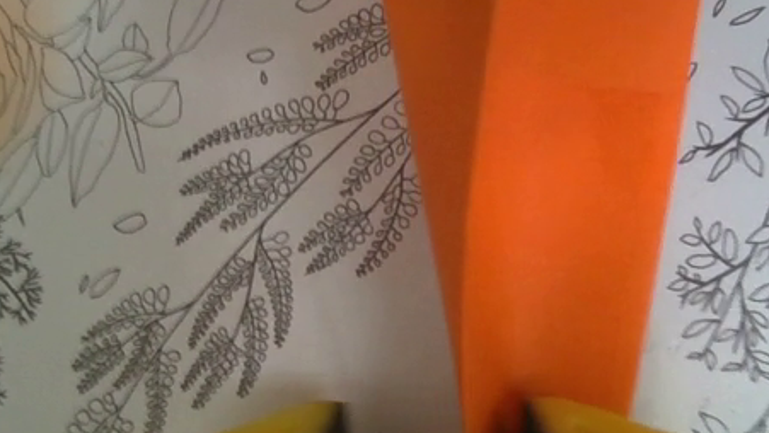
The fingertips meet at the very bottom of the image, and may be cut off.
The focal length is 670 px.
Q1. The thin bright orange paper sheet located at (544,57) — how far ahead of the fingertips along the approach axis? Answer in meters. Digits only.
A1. 0.028

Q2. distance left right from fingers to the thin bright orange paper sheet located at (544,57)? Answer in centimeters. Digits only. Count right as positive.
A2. +1.6

